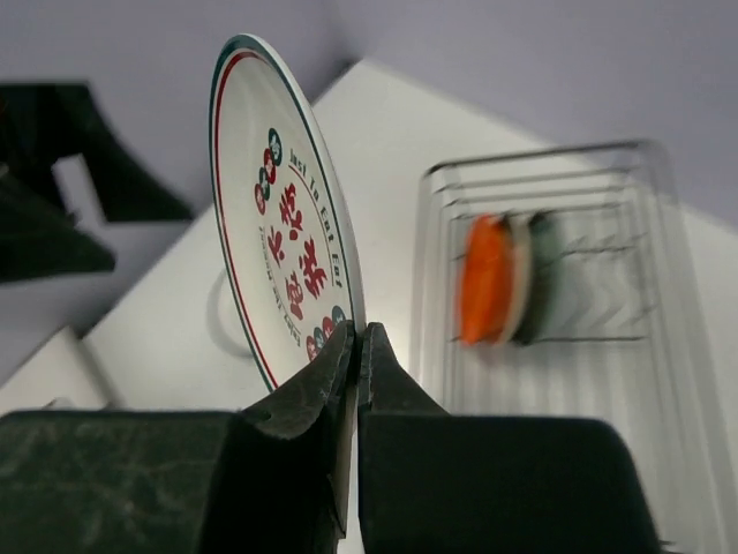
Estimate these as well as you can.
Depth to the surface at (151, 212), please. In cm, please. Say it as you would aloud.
thirty-two centimetres
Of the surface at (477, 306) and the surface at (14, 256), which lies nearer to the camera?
the surface at (14, 256)
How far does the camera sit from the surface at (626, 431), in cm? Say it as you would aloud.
forty-seven centimetres
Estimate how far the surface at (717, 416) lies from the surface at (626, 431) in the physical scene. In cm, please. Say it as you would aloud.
nine centimetres
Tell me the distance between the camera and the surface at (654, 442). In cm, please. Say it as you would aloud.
forty-five centimetres
